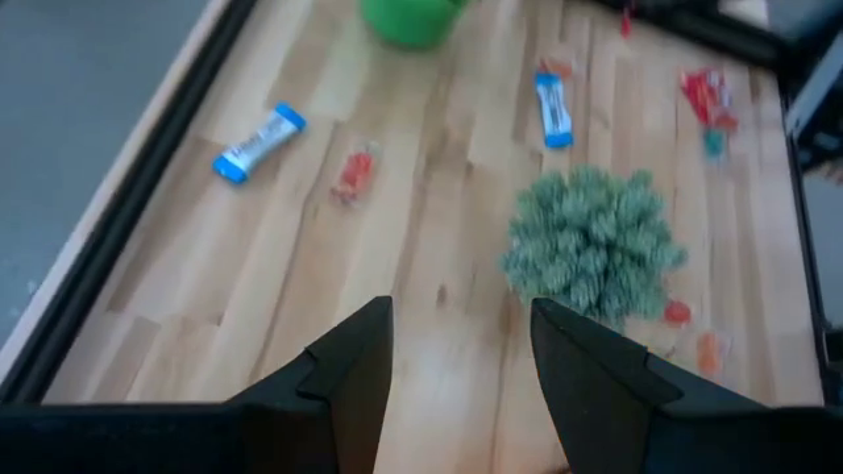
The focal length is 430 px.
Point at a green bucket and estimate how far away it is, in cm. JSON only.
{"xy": [414, 21], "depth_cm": 44.7}
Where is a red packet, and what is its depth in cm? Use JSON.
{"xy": [352, 184], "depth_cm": 42.5}
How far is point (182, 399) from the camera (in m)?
0.329
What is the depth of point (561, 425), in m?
0.089
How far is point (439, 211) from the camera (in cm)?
43.8
